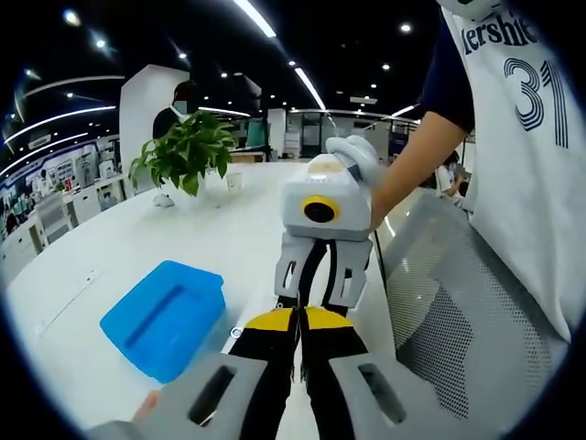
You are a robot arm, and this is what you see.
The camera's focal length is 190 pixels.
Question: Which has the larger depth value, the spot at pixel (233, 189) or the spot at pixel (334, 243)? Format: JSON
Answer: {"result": "spot at pixel (233, 189)"}

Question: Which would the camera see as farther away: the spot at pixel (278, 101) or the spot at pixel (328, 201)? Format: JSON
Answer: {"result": "spot at pixel (278, 101)"}

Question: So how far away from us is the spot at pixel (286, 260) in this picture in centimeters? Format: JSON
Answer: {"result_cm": 17.6}

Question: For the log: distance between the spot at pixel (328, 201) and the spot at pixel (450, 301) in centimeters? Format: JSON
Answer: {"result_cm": 23.1}

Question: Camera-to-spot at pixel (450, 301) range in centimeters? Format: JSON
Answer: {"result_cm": 18.4}

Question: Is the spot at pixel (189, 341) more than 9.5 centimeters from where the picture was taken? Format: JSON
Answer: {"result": true}

